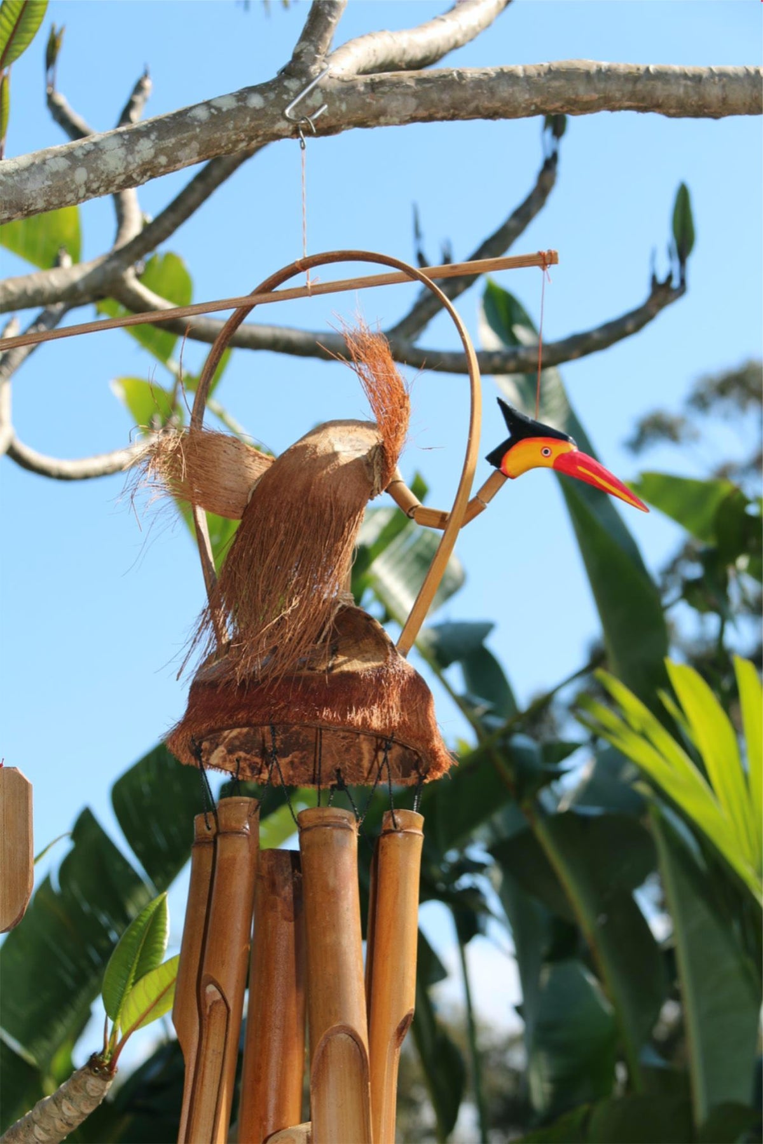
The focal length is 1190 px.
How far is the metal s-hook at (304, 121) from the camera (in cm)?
171.5
